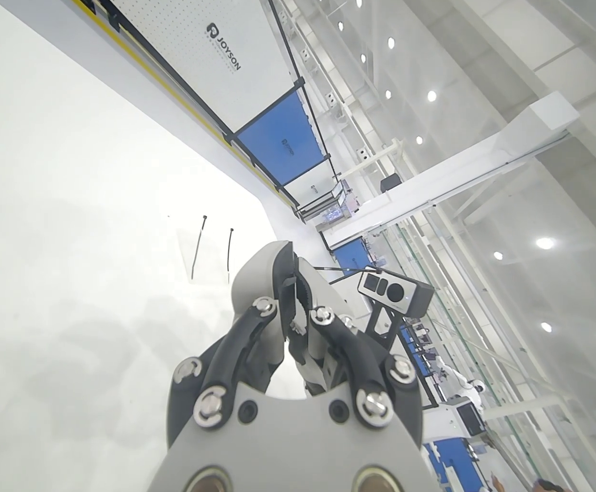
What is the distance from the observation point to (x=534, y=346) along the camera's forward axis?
3446 mm

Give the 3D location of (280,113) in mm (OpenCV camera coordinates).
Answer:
(-185, -1334, 2140)

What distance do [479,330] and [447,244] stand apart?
1.65 m

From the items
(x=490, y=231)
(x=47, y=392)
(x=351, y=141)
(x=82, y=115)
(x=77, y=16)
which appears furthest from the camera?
(x=351, y=141)

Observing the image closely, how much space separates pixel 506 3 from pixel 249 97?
2.67 meters

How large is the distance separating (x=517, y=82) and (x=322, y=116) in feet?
9.11

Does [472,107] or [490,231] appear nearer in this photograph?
[472,107]

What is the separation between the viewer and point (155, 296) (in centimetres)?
24.2

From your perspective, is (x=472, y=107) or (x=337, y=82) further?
(x=337, y=82)

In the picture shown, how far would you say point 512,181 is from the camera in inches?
109.28

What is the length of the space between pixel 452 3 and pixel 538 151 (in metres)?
1.98

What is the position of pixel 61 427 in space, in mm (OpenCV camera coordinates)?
(-166, 126, 142)

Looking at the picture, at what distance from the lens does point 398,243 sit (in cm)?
437.7

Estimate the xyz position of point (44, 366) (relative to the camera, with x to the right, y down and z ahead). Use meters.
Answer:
(-0.183, 0.086, 0.145)

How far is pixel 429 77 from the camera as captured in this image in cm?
306.1

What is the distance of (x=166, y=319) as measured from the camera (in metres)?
0.24

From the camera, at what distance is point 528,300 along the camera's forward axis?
3286 mm

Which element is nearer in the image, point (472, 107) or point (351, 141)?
point (472, 107)

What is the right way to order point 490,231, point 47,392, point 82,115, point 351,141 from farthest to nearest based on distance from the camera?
point 351,141 > point 490,231 > point 82,115 > point 47,392

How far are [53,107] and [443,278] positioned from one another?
506.1cm

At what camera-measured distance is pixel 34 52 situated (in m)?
0.22

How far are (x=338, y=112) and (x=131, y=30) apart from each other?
359.4cm

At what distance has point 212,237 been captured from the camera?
391mm
